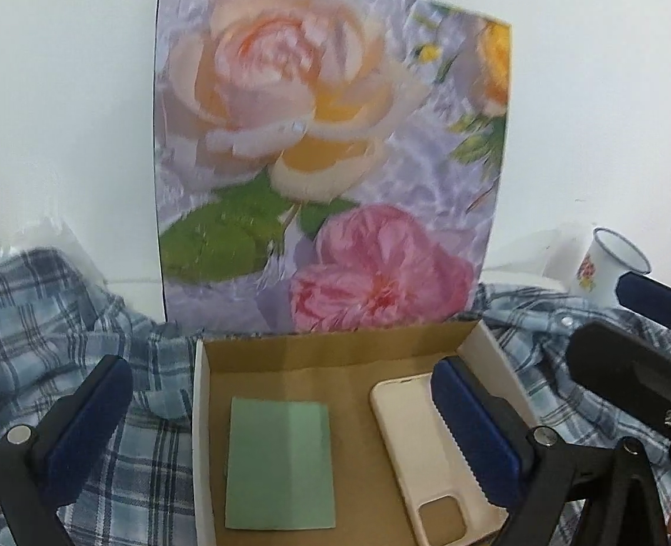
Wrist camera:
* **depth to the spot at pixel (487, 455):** 7.7 centimetres
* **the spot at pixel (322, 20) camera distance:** 21.6 centimetres
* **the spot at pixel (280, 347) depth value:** 25.7 centimetres
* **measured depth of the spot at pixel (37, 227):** 25.6 centimetres
